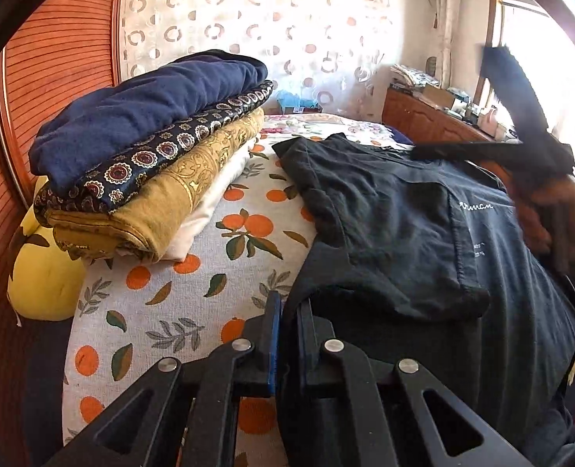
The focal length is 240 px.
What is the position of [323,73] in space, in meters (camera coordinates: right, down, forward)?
(0.302, -1.338, 1.679)

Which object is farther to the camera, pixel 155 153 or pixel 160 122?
pixel 160 122

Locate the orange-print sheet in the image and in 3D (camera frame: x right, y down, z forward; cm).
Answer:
[201,282], at (-5.8, 3.3, 15.3)

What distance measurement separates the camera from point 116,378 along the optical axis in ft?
0.307

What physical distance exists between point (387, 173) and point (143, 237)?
266 mm

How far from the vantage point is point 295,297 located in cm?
11.8

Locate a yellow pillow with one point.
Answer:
[41,274]

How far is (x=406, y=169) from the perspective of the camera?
29.8cm

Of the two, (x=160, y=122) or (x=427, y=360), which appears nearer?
(x=427, y=360)

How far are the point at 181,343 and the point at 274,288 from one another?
0.070 meters

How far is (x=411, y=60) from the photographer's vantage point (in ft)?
5.332

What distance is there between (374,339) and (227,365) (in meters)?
0.091

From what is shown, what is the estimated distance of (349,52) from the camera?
5.063 feet

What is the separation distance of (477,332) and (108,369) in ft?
0.794

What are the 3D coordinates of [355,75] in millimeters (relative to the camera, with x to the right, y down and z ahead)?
(586, -1367, 1696)

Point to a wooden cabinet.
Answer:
(430,119)

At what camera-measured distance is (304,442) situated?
7.8cm

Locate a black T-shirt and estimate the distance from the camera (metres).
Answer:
(392, 220), 0.205 metres

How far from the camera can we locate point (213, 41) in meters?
1.327

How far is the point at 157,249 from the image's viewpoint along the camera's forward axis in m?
0.125

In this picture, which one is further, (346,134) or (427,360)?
(346,134)
